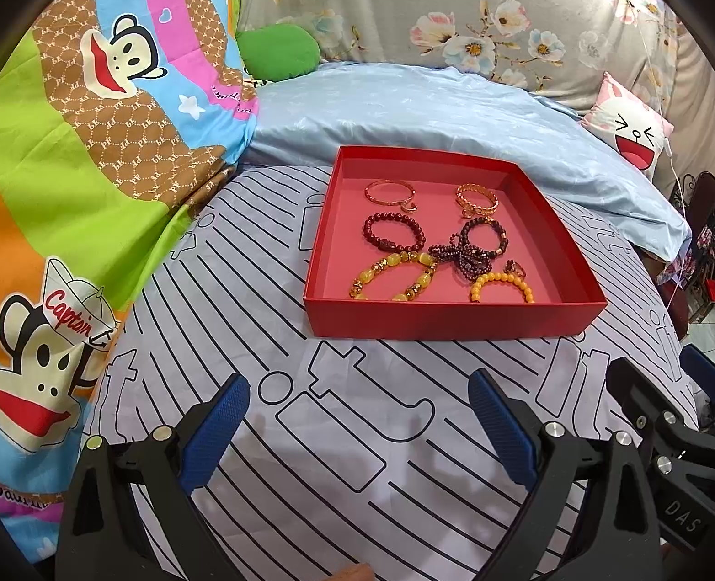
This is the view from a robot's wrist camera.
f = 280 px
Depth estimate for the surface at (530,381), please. It's about 7.1 inches away.
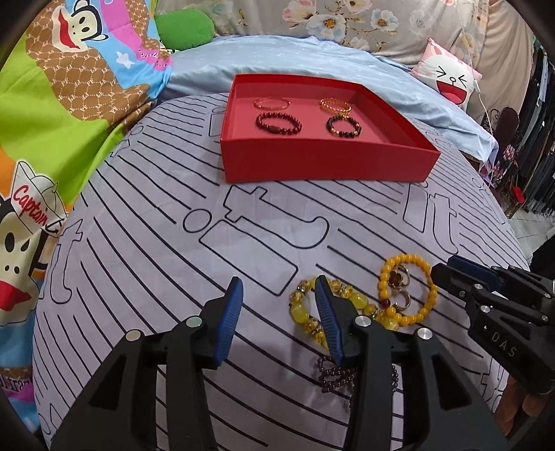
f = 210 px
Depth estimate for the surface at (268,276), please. It's about 5.8 inches away.
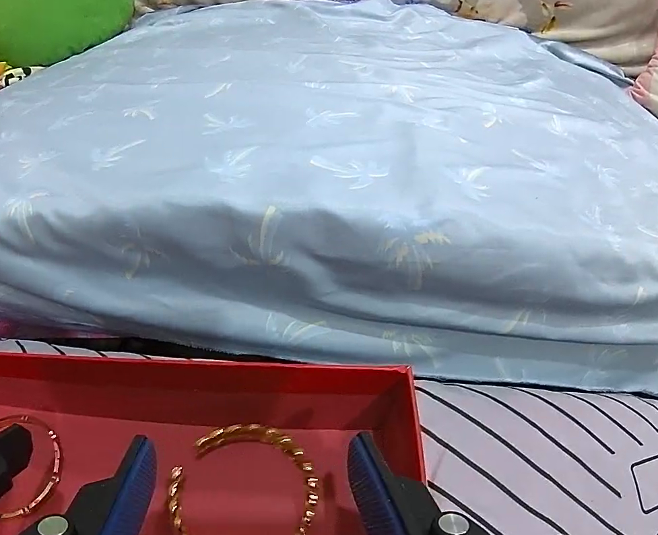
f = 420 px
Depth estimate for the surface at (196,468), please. It's about 5.9 inches away.
